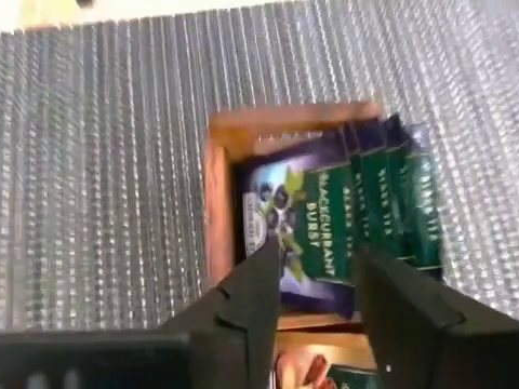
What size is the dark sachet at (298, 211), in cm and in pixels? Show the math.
Actual size: about 6.5 cm
Opposite edges: (293, 146), (306, 310)
Size in the image = sqrt((306 - 293)^2 + (310 - 146)^2) = 165 px
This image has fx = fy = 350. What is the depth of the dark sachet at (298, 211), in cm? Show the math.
Depth = focal length * actual size / size in the image = 350 * 6.5 / 165 = 13.8 cm
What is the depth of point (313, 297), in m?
0.13
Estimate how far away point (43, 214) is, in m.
0.19
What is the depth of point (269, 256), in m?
0.09
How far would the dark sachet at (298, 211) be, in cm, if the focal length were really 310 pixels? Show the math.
Depth = focal length * actual size / size in the image = 310 * 6.5 / 165 = 12.2 cm
